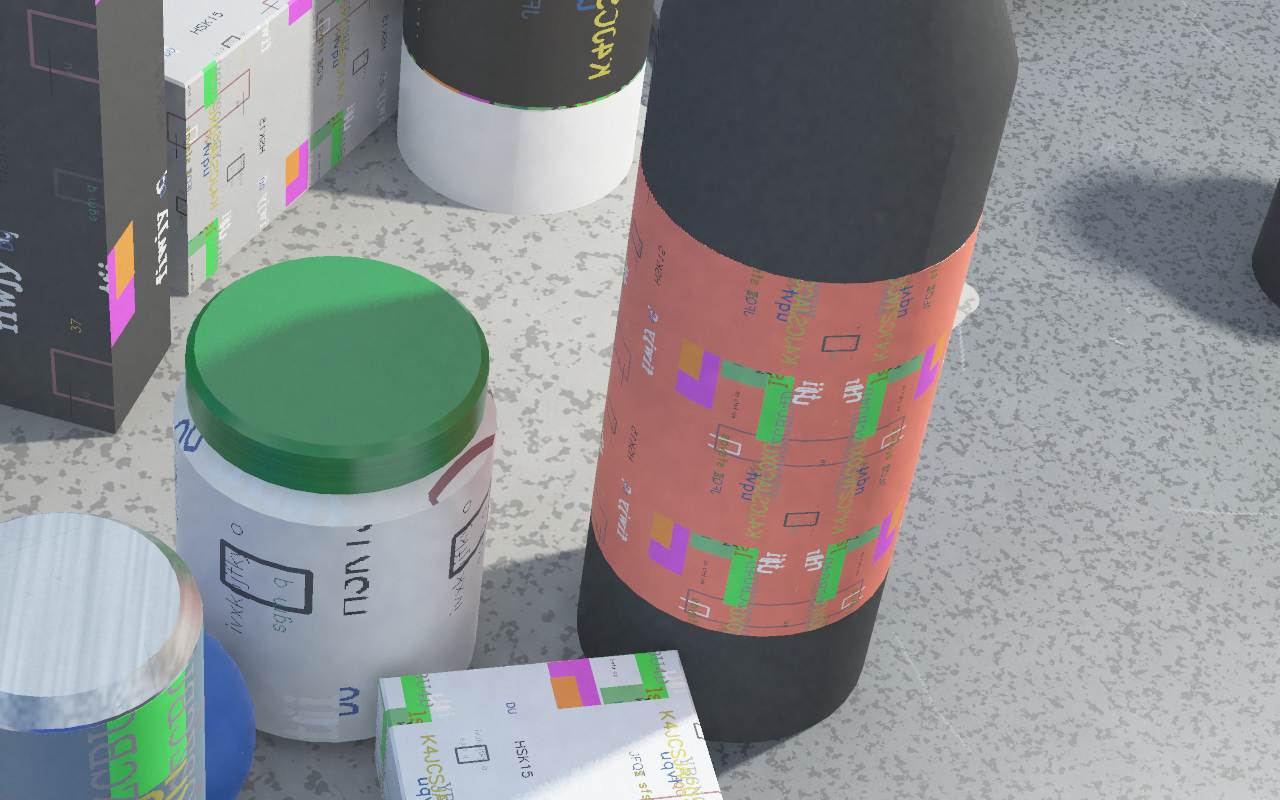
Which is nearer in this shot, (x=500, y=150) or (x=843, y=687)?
(x=843, y=687)

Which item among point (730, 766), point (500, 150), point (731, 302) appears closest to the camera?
point (731, 302)

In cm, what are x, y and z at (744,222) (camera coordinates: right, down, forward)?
(2.2, -3.7, 50.3)

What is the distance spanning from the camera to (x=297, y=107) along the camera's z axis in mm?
723

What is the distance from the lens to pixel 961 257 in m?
0.53

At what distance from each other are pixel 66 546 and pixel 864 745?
23.7 cm

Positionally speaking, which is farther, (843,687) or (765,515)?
(843,687)

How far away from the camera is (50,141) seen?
1.973 feet

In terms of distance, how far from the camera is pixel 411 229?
74.4 cm

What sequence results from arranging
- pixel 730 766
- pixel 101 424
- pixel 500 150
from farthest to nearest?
pixel 500 150 → pixel 101 424 → pixel 730 766

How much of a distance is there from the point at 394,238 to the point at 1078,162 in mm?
232

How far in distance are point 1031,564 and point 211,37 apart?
0.27 metres

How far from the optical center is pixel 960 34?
19.08 inches

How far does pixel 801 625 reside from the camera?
58.3cm

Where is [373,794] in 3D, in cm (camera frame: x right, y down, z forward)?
(-6.4, 9.5, 58.5)

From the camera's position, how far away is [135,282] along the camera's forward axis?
0.65m

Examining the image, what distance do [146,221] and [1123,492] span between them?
0.28m

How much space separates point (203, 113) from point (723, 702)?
222 millimetres

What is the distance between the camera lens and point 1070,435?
2.324 feet

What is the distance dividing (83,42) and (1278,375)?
37.1 centimetres

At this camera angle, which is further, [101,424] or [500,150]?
[500,150]

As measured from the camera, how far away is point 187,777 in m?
0.46

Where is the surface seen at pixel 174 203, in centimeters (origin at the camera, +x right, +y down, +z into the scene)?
(-13.1, -5.5, 68.9)
